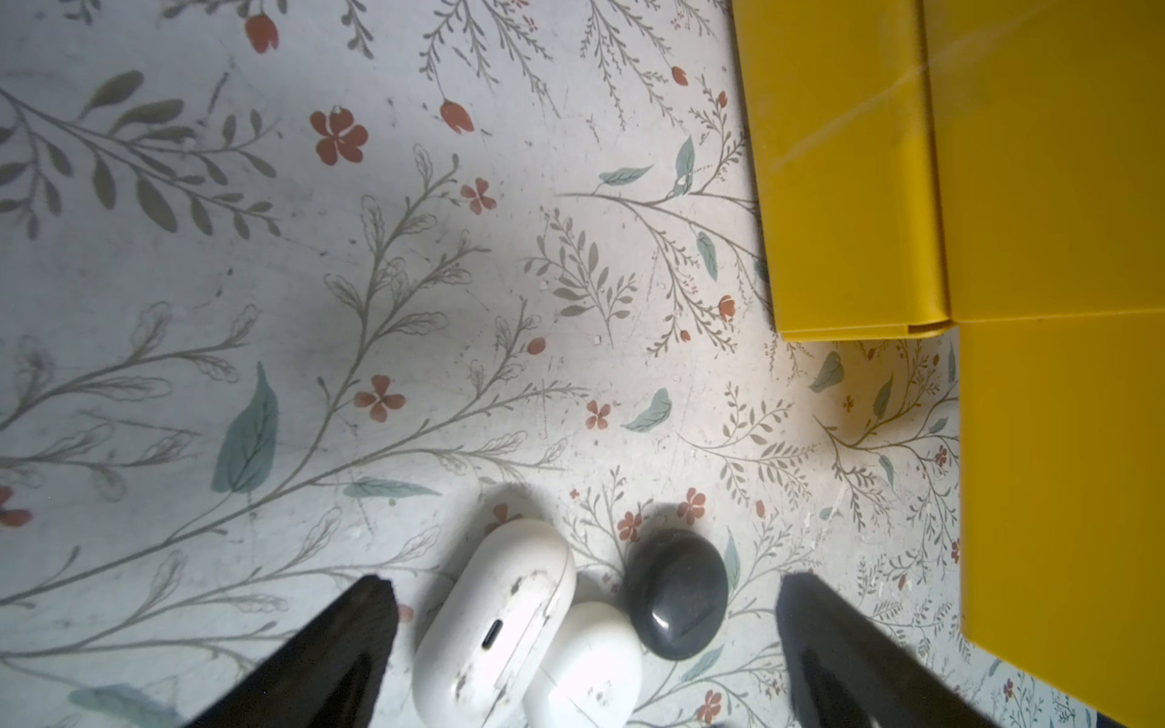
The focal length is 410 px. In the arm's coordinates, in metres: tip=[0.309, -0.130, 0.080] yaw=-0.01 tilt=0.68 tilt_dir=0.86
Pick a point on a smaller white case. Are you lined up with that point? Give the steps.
Smaller white case: pixel (584, 688)
Where the gripper would land, going straight down: (510, 524)
Error right in the picture ~ 0.027 m
Error up in the picture ~ -0.058 m
Picture right, in the arm's axes = (cos(yaw), sin(yaw)) = (cos(-0.01), sin(-0.01)) = (1.000, -0.010)
Picture up, in the arm's axes = (-sin(yaw), cos(yaw)) = (0.010, 1.000)
Move = error right * picture right + error up * picture up = 0.027 * (1.000, -0.010) + (-0.058) * (0.010, 1.000) = (0.026, -0.058) m
Goal = tip + move = (0.309, -0.130) + (0.026, -0.058) = (0.335, -0.188) m
Distance to move = sqrt(0.026**2 + (-0.058)**2) = 0.064 m
Lined up (within 0.02 m)? 0.064 >= 0.02, so no
